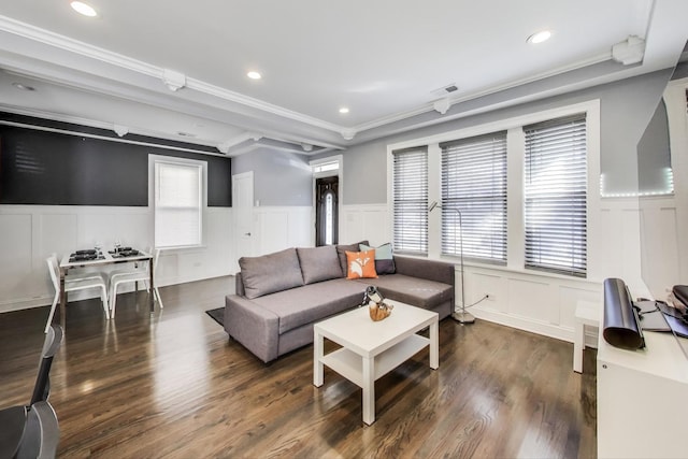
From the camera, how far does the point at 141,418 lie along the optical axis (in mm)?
1858

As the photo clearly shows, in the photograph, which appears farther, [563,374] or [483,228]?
[483,228]

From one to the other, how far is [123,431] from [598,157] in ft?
14.3

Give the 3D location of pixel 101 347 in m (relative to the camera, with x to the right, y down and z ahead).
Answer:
(-2.42, 1.18, 2.81)

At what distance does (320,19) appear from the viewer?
2.06 meters

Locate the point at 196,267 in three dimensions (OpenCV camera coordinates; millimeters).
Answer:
(-2956, 752, 5641)

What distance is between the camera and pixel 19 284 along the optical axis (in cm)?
389

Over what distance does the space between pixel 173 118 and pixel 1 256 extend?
2886mm

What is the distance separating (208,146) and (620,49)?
6.09 metres

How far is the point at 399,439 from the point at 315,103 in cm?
349

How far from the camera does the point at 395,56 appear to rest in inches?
100

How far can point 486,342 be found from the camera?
9.68 ft

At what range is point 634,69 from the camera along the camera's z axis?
2426mm

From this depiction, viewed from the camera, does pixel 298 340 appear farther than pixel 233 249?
No

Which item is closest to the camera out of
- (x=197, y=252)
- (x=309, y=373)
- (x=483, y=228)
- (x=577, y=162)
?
(x=309, y=373)

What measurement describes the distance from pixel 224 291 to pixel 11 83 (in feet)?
11.6

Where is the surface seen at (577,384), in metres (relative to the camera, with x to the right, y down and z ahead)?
(1.83, 1.21, 2.21)

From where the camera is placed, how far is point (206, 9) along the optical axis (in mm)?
1938

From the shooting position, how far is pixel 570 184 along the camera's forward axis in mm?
2906

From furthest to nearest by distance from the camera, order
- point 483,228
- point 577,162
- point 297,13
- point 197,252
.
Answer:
point 197,252
point 483,228
point 577,162
point 297,13

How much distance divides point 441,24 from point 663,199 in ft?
5.87

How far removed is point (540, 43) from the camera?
2.34m

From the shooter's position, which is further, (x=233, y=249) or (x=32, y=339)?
(x=233, y=249)
